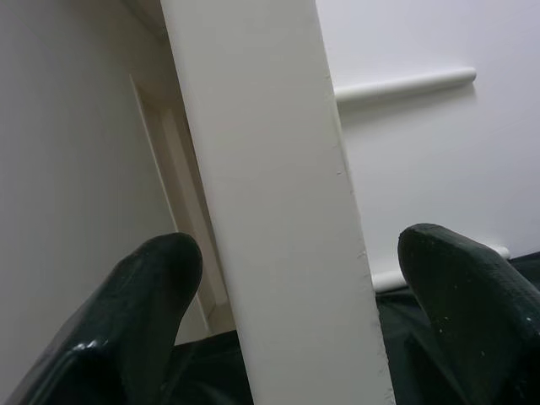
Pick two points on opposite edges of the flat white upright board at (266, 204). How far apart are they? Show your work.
True span ≈ 4.6 cm
Endpoints: (210, 216), (352, 187)
Apparent span = sqrt((352 - 210)^2 + (216 - 187)^2) = 145 px
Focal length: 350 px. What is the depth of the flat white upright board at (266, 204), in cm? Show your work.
Distance = focal length * true span / apparent span = 350 * 4.6 / 145 = 11.1 cm
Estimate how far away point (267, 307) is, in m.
0.114
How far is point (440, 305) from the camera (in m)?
0.082
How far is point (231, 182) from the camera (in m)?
0.110
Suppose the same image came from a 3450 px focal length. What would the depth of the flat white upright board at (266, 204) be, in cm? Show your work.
Distance = focal length * true span / apparent span = 3450 * 4.6 / 145 = 109.4 cm
